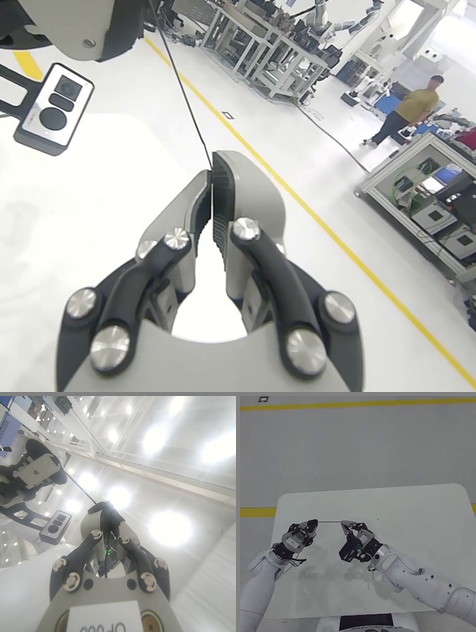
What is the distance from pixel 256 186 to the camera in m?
0.104

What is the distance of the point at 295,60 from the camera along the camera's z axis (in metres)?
3.580

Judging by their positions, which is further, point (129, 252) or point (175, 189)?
point (175, 189)

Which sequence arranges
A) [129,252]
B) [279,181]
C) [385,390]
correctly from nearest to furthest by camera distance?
[129,252] → [385,390] → [279,181]

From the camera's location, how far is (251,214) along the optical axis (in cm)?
9.9

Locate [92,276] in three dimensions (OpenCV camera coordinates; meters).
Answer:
(-0.185, 0.100, 0.316)

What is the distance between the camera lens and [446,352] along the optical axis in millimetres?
2004

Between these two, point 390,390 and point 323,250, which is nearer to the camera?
point 390,390

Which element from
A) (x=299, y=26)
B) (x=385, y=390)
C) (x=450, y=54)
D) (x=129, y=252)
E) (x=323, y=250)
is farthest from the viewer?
(x=450, y=54)

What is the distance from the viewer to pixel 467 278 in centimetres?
278.1

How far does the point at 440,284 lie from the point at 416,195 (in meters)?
0.879

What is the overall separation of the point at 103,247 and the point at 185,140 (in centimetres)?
166.7

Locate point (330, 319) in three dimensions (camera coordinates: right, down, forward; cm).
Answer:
(2.3, 3.1, 7.2)

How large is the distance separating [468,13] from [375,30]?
1.432 m

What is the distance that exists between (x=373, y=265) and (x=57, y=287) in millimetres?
2371

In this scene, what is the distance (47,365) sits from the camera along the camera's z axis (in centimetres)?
24.7

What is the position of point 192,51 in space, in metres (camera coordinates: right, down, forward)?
(-0.672, -2.127, 3.466)

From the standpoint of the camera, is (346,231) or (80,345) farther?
(346,231)

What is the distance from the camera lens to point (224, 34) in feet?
12.927

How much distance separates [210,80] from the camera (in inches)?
121.86

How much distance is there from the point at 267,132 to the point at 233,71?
139.5 cm

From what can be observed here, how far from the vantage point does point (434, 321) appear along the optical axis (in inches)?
86.46

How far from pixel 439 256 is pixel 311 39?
3118mm
